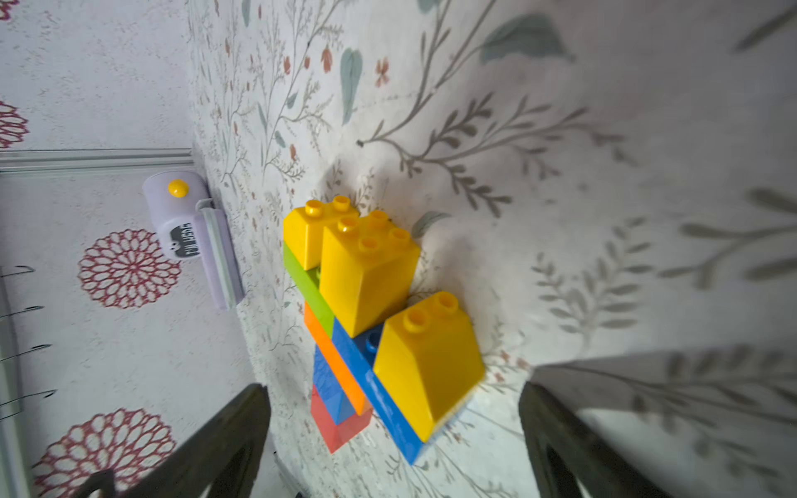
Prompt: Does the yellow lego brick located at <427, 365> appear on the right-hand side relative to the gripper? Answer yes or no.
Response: Yes

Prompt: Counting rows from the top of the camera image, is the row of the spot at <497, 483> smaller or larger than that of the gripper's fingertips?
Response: Larger

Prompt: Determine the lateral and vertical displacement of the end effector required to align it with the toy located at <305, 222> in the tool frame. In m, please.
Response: 0.046 m left, 0.034 m up

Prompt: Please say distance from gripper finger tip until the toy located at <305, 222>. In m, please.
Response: Roughly 0.089 m

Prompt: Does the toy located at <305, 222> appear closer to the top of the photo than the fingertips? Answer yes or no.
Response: Yes

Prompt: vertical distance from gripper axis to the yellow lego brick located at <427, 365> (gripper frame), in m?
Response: 0.010 m up

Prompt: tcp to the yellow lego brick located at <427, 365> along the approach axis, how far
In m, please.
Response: Roughly 0.006 m

